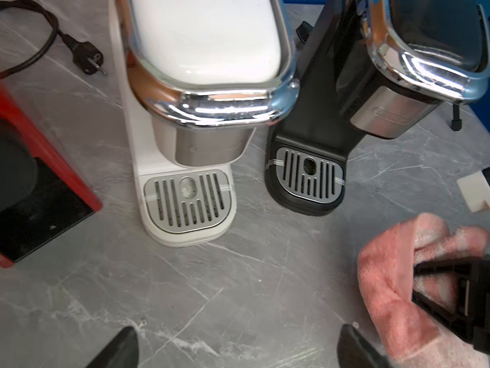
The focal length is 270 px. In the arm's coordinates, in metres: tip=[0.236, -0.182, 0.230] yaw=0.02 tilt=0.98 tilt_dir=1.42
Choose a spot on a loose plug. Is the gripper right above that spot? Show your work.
Loose plug: at (91, 63)
Spot straight below the gripper: (189, 341)
Offset right in the image ≈ -0.166 m
Offset up in the image ≈ 0.320 m
Image right, in the arm's axes = (cos(yaw), sin(yaw)) = (cos(0.02), sin(0.02)) = (1.000, 0.020)
Image up, in the arm's axes = (-sin(yaw), cos(yaw)) = (-0.020, 1.000)
Move = offset right × image right + offset up × image up = -0.166 × (1.000, 0.020) + 0.320 × (-0.020, 1.000) = (-0.172, 0.317) m
Goal = tip + move = (0.236, -0.182) + (-0.172, 0.317) = (0.064, 0.135) m
Length of the move = √((-0.172)² + 0.317²) = 0.361 m
Lined up (within 0.02 m)? 0.361 ≥ 0.02, so no
